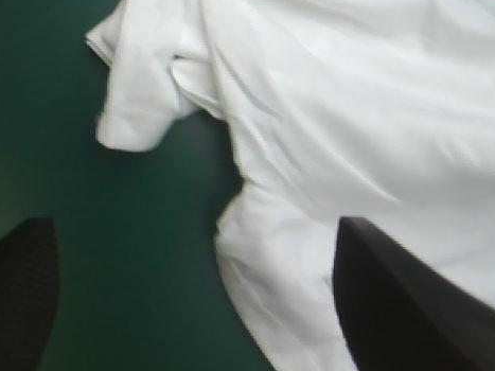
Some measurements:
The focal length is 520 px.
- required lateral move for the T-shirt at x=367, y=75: right
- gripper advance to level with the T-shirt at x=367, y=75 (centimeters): 19.4
